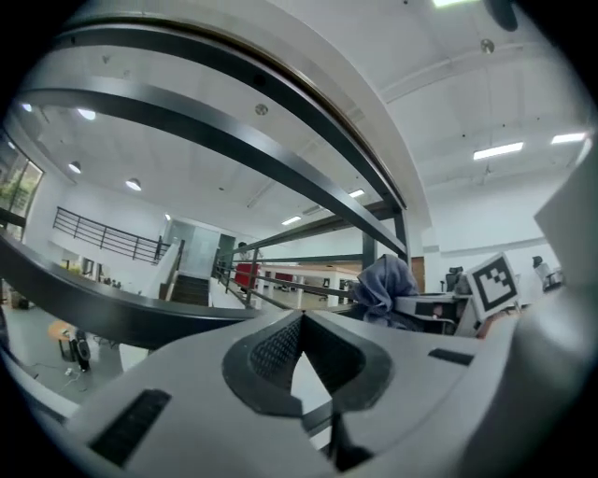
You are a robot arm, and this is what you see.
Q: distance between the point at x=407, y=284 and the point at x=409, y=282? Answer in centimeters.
0.5 centimeters.
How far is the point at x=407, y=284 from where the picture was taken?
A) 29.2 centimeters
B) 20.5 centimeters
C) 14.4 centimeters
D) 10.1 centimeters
B
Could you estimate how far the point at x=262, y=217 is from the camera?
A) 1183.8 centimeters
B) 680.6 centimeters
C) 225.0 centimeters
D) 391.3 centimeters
B
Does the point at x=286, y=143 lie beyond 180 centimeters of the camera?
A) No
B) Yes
B
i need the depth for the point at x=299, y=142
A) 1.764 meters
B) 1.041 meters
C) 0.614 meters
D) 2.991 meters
D
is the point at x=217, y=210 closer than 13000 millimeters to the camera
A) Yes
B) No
A
